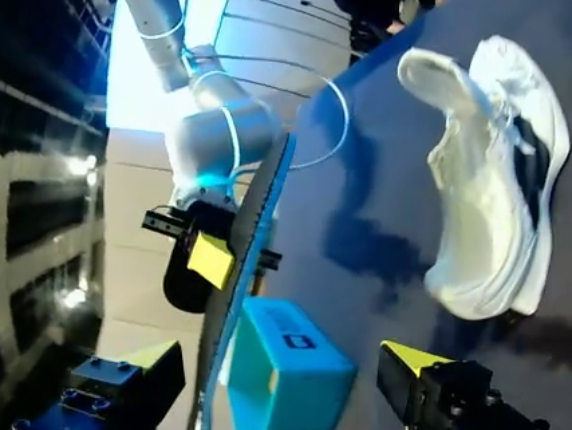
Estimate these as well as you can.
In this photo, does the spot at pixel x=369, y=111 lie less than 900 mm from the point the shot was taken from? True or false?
true
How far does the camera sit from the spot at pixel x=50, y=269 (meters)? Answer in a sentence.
The distance from the camera to the spot at pixel x=50, y=269 is 4.116 m.
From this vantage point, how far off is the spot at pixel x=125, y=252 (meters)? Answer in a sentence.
The spot at pixel x=125, y=252 sits 2.262 m from the camera.
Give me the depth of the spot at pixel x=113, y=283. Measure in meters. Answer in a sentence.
The depth of the spot at pixel x=113, y=283 is 2.310 m.
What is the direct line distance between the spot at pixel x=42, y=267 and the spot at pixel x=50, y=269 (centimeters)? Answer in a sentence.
The Euclidean distance from the spot at pixel x=42, y=267 to the spot at pixel x=50, y=269 measures 29.8 cm.
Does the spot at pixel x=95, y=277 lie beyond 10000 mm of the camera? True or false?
false
